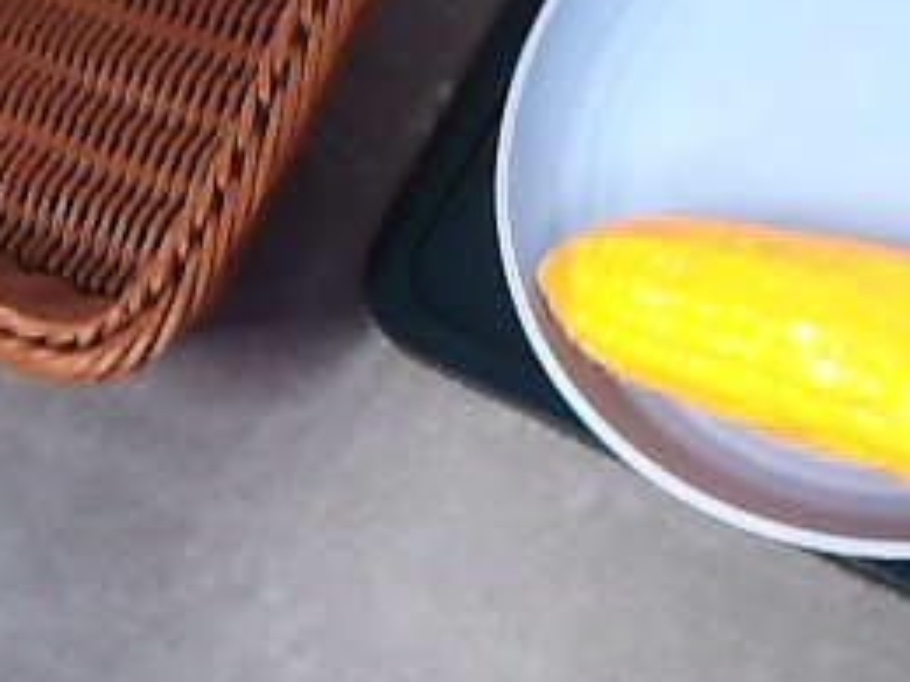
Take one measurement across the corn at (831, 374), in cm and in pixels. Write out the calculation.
True size ~ 4.6 cm
Opposite edges: (806, 446), (878, 246)
Apparent size = sqrt((878 - 806)**2 + (446 - 246)**2) = 213 px
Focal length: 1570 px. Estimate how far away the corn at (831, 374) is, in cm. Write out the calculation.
Depth = focal length * true size / apparent size = 1570 * 4.6 / 213 = 33.9 cm
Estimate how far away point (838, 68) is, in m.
0.397
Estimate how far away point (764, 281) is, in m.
0.342
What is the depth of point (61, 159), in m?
0.450
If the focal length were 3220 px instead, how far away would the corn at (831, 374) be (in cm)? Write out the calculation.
Depth = focal length * true size / apparent size = 3220 * 4.6 / 213 = 69.5 cm
